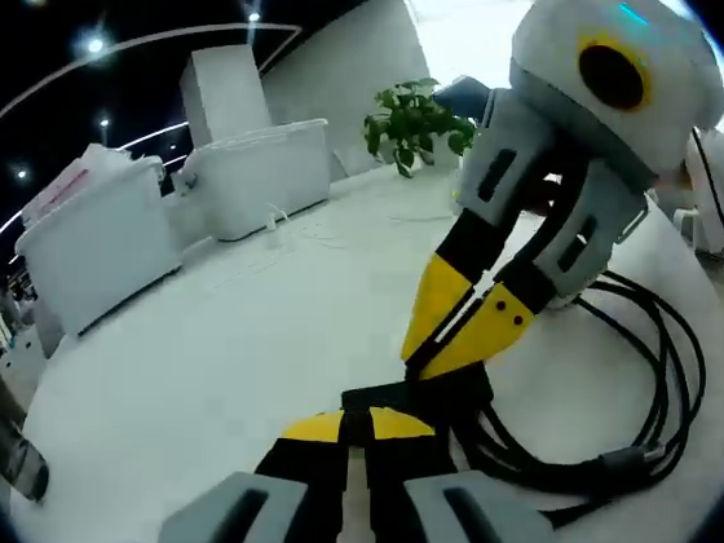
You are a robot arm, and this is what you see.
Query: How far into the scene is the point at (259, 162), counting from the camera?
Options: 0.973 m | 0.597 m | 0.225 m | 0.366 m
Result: 0.597 m
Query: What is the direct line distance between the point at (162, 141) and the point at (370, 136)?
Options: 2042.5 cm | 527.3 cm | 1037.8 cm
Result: 527.3 cm
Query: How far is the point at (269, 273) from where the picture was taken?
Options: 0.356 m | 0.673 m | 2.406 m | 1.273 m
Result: 0.356 m
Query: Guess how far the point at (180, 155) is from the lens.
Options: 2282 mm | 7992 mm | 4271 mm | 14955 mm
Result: 4271 mm
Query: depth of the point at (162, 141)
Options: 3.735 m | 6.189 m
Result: 3.735 m
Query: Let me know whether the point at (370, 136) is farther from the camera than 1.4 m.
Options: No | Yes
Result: No
